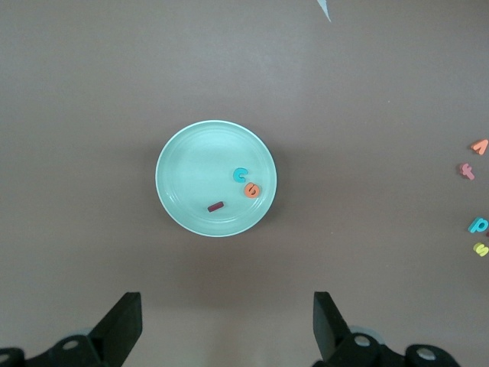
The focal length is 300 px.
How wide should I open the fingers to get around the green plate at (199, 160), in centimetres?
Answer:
20
